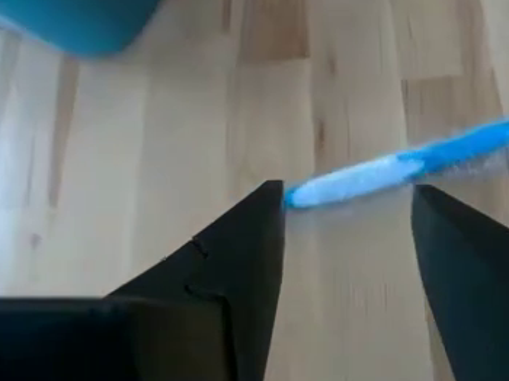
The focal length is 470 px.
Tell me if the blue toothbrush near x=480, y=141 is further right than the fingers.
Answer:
yep
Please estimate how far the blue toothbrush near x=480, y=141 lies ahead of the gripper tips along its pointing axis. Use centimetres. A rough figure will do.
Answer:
10 centimetres
